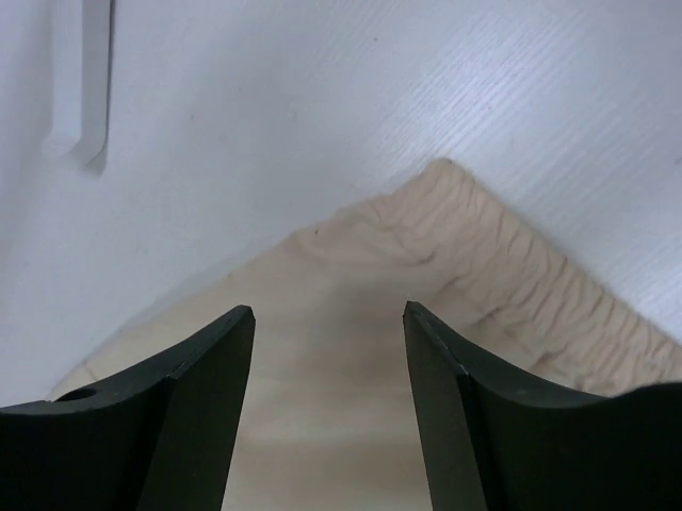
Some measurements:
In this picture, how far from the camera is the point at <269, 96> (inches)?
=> around 9.8 inches
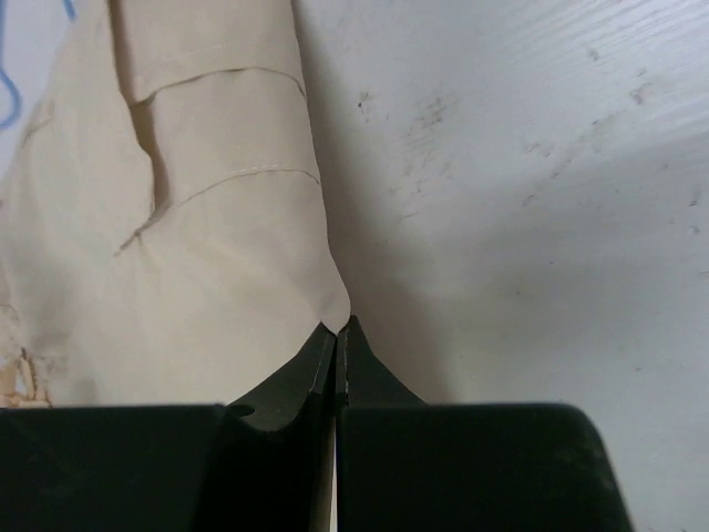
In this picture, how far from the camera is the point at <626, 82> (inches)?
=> around 5.0 inches
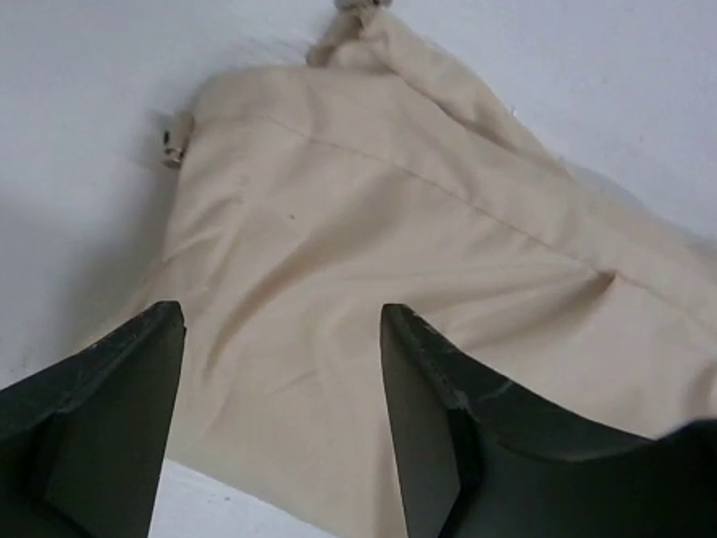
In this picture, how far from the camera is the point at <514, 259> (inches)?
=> around 12.5 inches
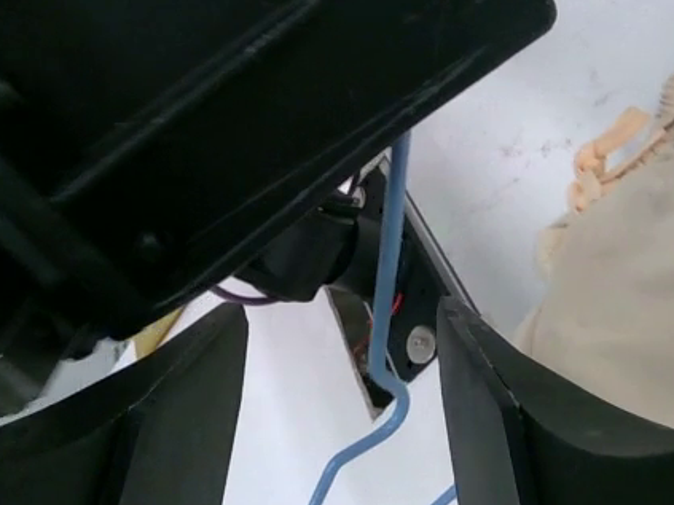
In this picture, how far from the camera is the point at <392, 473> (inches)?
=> around 18.4 inches
